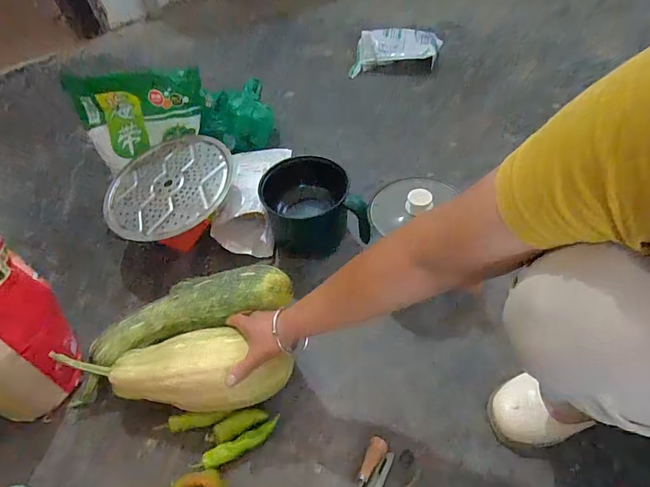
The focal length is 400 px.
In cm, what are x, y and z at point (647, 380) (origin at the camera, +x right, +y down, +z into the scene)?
(19.9, 8.5, 24.5)

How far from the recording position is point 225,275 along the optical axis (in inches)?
26.86

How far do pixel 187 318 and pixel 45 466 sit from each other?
310 mm

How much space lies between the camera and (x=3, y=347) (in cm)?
58.0

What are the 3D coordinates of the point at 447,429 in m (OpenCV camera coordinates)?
(0.181, 0.274, 0.584)

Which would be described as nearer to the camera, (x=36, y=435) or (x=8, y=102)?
(x=36, y=435)

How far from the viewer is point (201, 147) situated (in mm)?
844

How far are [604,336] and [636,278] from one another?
0.041 m

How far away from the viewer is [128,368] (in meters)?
0.605

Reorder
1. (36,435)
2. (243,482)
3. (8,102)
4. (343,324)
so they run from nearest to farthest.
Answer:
(343,324) < (243,482) < (36,435) < (8,102)

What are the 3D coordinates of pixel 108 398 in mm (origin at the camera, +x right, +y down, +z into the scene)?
(-367, 262, 671)

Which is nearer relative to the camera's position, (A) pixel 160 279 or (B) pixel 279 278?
(B) pixel 279 278

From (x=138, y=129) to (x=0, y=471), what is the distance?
0.662 metres

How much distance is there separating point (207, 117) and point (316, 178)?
336 mm

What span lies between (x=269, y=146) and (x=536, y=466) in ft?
2.867

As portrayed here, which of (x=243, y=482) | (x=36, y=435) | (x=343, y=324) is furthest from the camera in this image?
(x=36, y=435)

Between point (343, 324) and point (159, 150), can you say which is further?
point (159, 150)

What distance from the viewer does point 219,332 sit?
0.596 metres

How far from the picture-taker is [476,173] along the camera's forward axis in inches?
34.20

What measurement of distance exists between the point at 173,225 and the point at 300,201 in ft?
0.841

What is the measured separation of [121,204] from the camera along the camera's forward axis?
0.796m

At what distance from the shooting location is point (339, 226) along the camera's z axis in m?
0.764

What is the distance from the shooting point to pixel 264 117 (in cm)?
97.8
